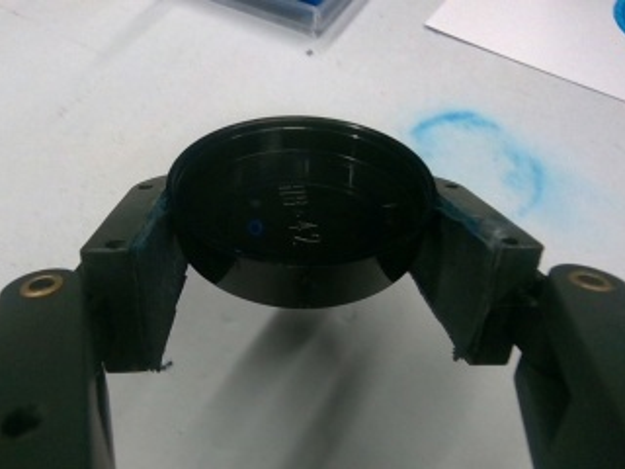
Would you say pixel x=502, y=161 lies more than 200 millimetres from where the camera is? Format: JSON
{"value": false}
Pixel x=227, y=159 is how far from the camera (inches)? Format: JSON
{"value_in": 3.7}
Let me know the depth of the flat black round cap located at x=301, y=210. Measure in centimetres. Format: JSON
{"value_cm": 9.4}
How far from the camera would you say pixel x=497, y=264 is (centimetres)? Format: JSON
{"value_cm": 6.5}
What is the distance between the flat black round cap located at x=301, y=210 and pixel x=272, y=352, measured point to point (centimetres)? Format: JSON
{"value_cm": 5.4}
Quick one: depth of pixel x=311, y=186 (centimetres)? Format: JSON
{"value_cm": 9.9}
